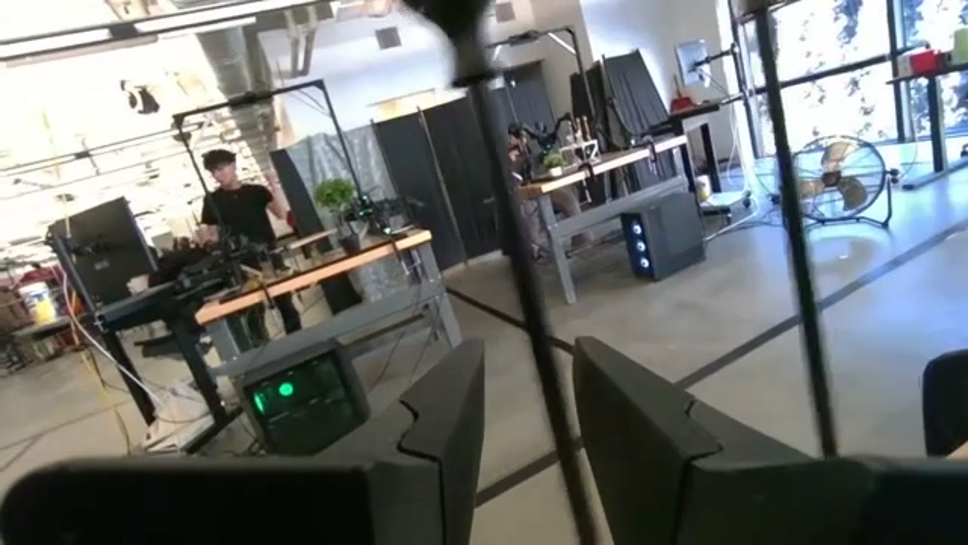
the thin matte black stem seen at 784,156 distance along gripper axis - 43 mm
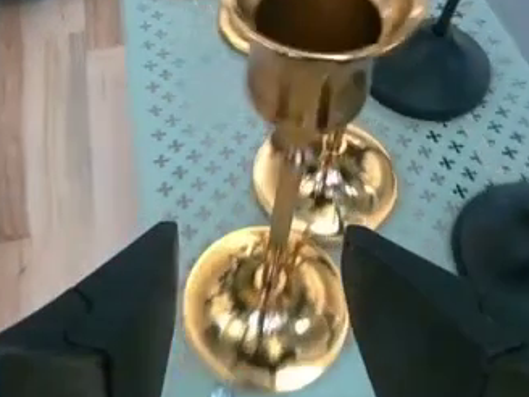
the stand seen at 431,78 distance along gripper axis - 164 mm
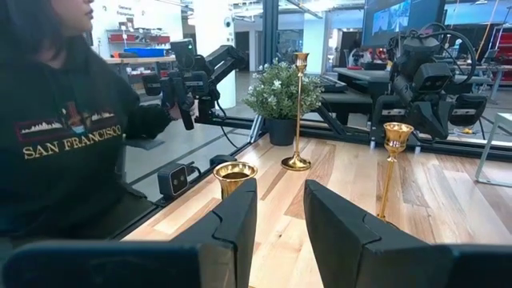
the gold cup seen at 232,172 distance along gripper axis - 88 mm
